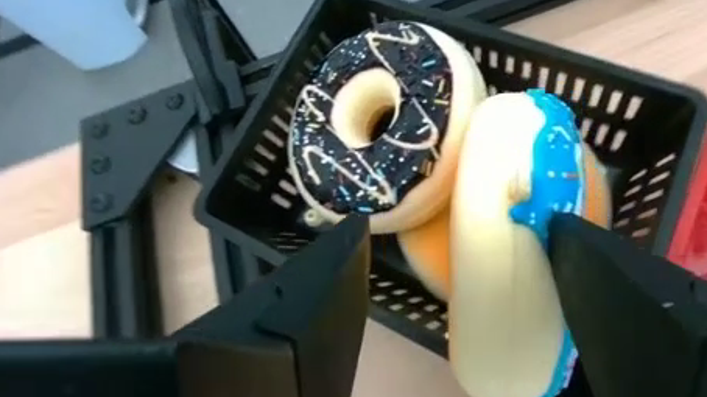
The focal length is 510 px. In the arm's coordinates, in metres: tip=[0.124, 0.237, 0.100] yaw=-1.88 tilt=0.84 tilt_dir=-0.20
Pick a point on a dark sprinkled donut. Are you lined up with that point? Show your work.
Dark sprinkled donut: pixel (357, 178)
Going straight down, the gripper lands at: (459, 234)
Error right in the image ~ -0.037 m
Error up in the image ~ 0.040 m
Image right, in the arm's axes = (cos(yaw), sin(yaw)) = (cos(-1.88), sin(-1.88)) = (-0.304, -0.953)
Image up, in the arm's axes = (-sin(yaw), cos(yaw)) = (0.953, -0.304)
Move = error right * image right + error up * image up = -0.037 * (-0.304, -0.953) + 0.040 * (0.953, -0.304) = (0.049, 0.023) m
Goal = tip + move = (0.124, 0.237) + (0.049, 0.023) = (0.173, 0.260) m
Distance to move = sqrt(0.049**2 + 0.023**2) = 0.054 m
Lined up (within 0.02 m)? 0.054 >= 0.02, so no
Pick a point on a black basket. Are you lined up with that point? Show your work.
Black basket: pixel (642, 112)
Going straight down, the gripper lands at: (459, 234)
Error right in the image ~ 0.067 m
Error up in the image ~ 0.062 m
Image right, in the arm's axes = (cos(yaw), sin(yaw)) = (cos(-1.88), sin(-1.88)) = (-0.304, -0.953)
Image up, in the arm's axes = (-sin(yaw), cos(yaw)) = (0.953, -0.304)
Move = error right * image right + error up * image up = 0.067 * (-0.304, -0.953) + 0.062 * (0.953, -0.304) = (0.039, -0.083) m
Goal = tip + move = (0.124, 0.237) + (0.039, -0.083) = (0.163, 0.154) m
Distance to move = sqrt(0.039**2 + (-0.083)**2) = 0.092 m
Lined up (within 0.02 m)? 0.092 >= 0.02, so no
